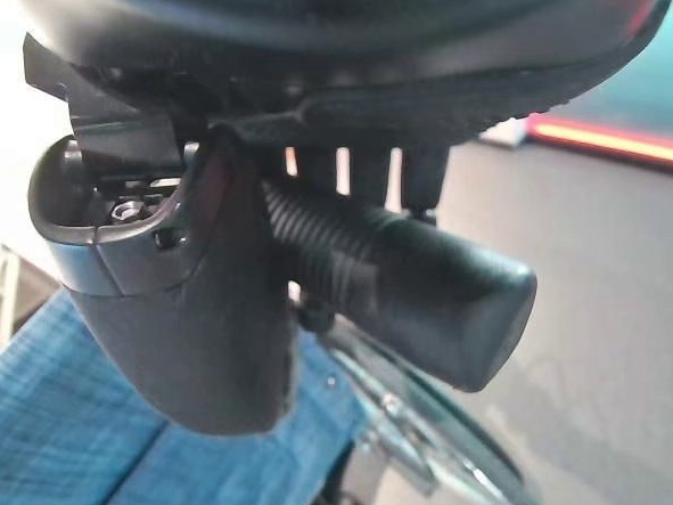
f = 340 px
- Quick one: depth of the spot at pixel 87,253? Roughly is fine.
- 6 cm.
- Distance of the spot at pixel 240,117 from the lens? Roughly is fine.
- 8 cm.
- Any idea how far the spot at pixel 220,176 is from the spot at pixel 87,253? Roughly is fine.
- 3 cm.
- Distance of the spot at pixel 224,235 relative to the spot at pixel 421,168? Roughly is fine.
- 7 cm.
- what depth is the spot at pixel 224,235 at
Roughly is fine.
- 7 cm.
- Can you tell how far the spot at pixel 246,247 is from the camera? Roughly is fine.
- 8 cm.
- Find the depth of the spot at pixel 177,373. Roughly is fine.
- 8 cm.
